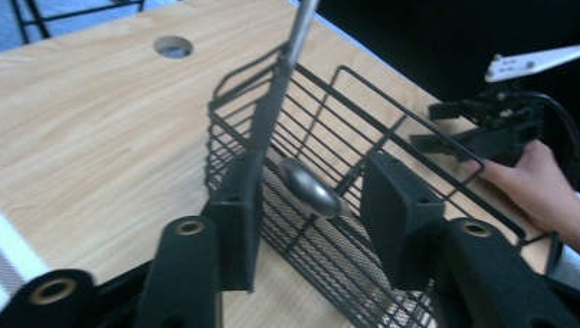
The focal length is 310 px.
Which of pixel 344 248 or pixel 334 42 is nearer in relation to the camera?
pixel 344 248

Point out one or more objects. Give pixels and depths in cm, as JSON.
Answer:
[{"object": "spoon", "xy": [308, 189], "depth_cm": 17.3}]

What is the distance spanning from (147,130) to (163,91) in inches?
2.44

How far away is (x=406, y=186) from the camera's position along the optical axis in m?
0.082

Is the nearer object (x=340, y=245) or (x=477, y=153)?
(x=340, y=245)

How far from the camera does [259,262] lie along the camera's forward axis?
0.271 metres

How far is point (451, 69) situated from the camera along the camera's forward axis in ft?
3.981

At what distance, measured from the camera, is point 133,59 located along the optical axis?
0.379m

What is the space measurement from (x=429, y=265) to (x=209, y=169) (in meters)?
0.210

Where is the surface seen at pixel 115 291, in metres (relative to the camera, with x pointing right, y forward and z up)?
(-0.035, 0.061, -0.026)

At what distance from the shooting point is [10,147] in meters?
0.277

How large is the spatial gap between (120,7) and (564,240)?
161.0 centimetres

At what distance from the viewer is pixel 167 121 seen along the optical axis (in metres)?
0.336

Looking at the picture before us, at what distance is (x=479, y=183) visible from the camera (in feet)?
1.306

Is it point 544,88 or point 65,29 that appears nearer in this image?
point 544,88

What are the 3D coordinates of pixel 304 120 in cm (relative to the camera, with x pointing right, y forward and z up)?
(1.7, 38.8, 5.4)

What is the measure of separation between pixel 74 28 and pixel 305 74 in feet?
4.474

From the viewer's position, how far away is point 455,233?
0.068 meters
